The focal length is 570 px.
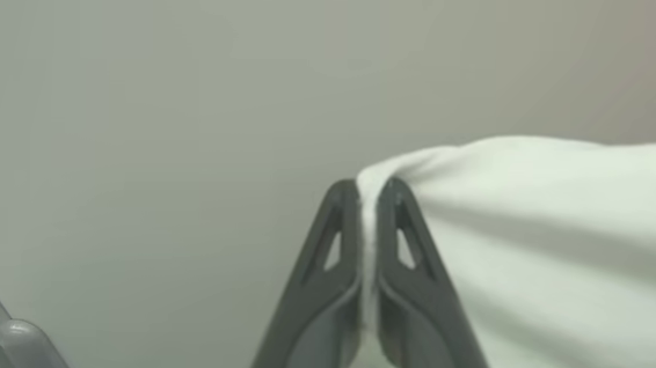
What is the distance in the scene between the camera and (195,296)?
0.43 metres

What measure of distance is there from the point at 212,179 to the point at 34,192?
12.7 cm

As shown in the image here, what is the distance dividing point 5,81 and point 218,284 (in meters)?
0.19

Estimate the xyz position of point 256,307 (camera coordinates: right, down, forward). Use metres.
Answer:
(-0.054, 0.093, 0.434)

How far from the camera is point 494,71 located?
0.936 ft

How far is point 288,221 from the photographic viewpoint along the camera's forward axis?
0.37m

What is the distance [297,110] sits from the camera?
12.40 inches

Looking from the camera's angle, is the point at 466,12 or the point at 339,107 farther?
the point at 339,107

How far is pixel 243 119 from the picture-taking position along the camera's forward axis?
323 millimetres

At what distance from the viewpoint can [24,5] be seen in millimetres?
291

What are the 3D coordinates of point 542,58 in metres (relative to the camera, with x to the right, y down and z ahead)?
(0.108, -0.063, 0.278)

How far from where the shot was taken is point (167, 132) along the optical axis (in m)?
0.34

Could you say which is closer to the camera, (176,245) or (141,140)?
(141,140)

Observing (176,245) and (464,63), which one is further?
(176,245)

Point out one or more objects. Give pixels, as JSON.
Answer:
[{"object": "shirt", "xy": [650, 284]}]

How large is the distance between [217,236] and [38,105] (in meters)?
0.14

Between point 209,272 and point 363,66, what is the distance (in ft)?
0.66

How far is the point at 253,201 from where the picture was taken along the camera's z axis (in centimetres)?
36.3
